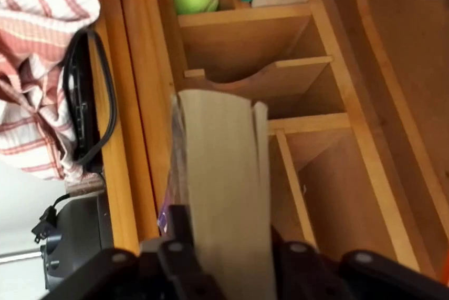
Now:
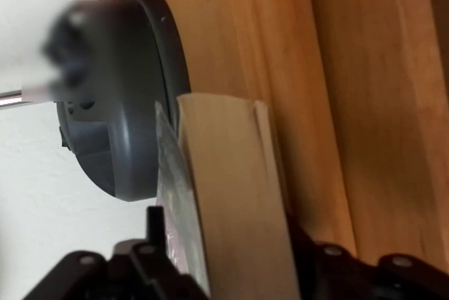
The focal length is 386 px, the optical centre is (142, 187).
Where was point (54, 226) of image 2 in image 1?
out of view
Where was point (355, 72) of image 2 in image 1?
hidden
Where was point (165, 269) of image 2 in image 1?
on the gripper
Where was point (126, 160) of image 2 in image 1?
out of view
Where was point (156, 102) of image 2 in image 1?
hidden
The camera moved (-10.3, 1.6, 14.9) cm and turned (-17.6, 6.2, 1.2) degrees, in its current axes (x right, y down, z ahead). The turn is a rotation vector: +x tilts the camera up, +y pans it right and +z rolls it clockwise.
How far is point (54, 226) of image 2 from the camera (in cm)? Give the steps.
Same point in image 1: out of view, so can't triangulate
Depth by eye ≈ 41.5 cm
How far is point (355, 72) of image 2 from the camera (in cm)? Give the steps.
Same point in image 1: hidden, so can't triangulate
Depth by eye ≈ 17.2 cm
